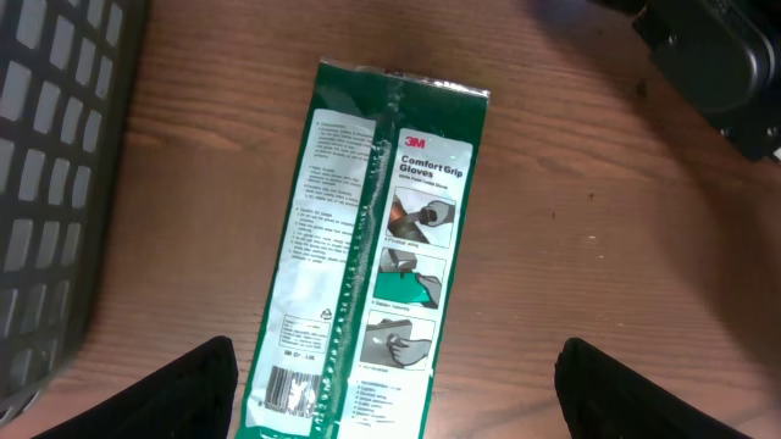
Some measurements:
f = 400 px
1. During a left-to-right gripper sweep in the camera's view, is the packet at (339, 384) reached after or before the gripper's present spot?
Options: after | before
before
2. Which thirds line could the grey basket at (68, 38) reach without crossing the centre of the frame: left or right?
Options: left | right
left
